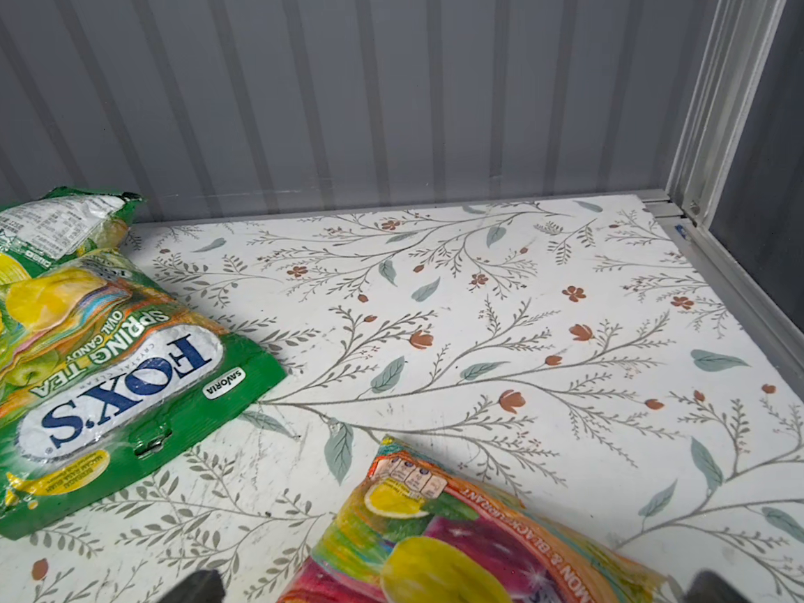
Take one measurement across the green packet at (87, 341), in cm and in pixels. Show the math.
Actual size ≈ 12.7 cm
Edge pixels: (53, 268), (150, 472)
Size in the image = √((150 - 53)² + (472 - 268)²) = 226 px
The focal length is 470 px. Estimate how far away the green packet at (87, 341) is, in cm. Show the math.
Depth = focal length × actual size / size in the image = 470 × 12.7 / 226 = 26.4 cm
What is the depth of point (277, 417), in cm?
26.9
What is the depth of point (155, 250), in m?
0.393
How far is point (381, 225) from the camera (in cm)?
41.5
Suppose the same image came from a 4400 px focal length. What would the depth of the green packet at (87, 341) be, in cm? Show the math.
Depth = focal length × actual size / size in the image = 4400 × 12.7 / 226 = 247.3 cm
